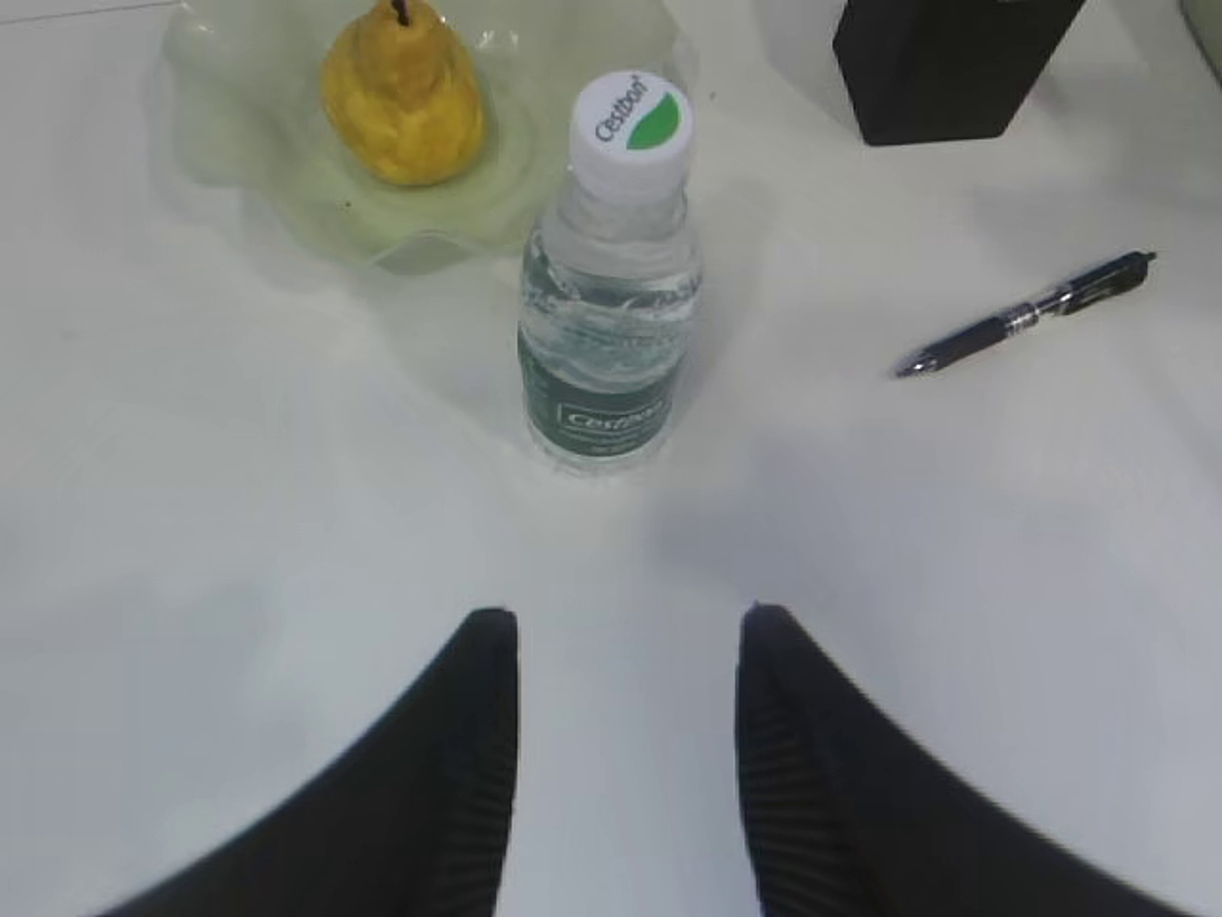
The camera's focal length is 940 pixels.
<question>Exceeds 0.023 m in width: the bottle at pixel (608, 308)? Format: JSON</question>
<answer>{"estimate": true}</answer>
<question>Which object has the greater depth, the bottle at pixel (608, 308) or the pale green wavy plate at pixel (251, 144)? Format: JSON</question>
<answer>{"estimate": "pale green wavy plate"}</answer>
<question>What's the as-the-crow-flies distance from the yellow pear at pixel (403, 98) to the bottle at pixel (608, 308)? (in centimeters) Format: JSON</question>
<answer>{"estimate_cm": 17.3}</answer>
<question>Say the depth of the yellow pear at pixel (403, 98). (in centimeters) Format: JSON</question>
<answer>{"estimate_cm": 38.9}</answer>
